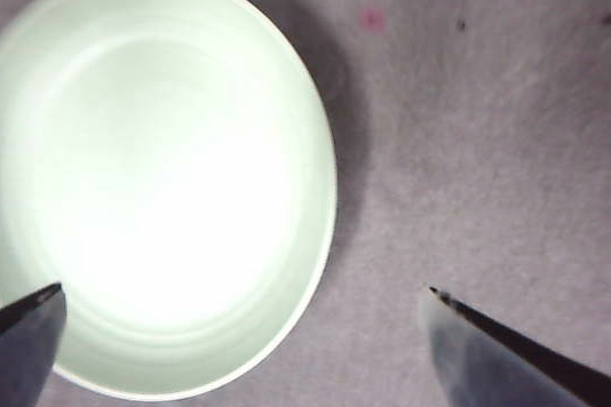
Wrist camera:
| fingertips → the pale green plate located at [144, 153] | 14.8 cm. |
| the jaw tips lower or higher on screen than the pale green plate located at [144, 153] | Lower. |
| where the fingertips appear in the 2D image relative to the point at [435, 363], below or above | Above. |
